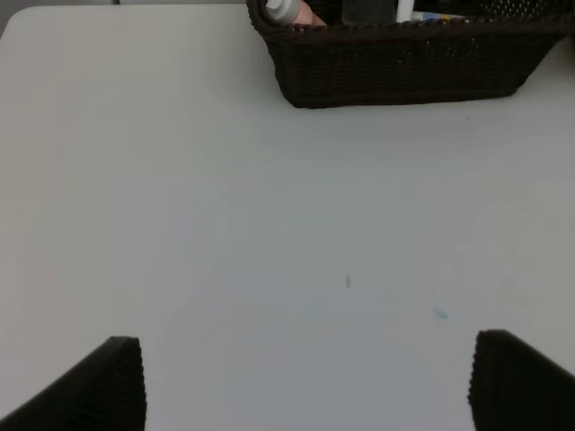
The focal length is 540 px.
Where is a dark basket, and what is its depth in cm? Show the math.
Position in the image: (480, 56)
Edge pixels: (270, 53), (545, 53)
Size in the image = 545 - 270 = 275 px
Actual size ~ 22.7 cm
Distance = focal length * actual size / size in the image = 540 * 22.7 / 275 = 44.6 cm
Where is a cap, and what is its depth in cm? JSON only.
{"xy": [288, 15], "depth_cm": 42.5}
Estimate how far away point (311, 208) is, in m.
0.468
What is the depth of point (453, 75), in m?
0.481
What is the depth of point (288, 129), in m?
0.525
